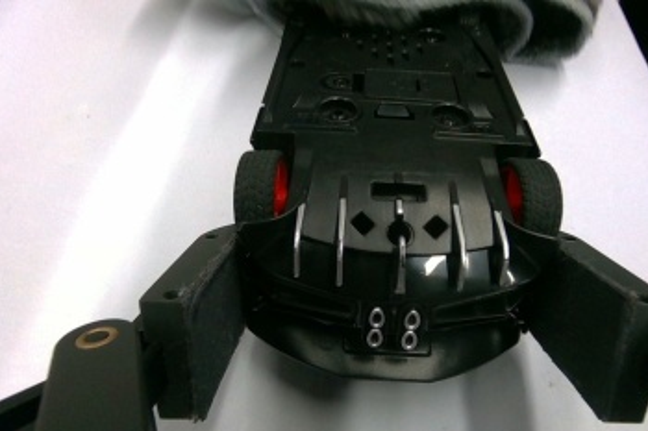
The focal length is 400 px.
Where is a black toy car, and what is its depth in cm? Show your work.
Location: (398, 189)
Edges: (236, 198), (560, 198)
Size in the image = 560 - 236 = 324 px
Physical size ~ 6.2 cm
Distance = focal length * physical size / size in the image = 400 * 6.2 / 324 = 7.7 cm
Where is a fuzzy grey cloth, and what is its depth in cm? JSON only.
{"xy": [539, 28], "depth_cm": 15.6}
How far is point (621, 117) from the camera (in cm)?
15.2
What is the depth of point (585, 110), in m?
0.153
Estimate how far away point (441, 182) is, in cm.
7.8
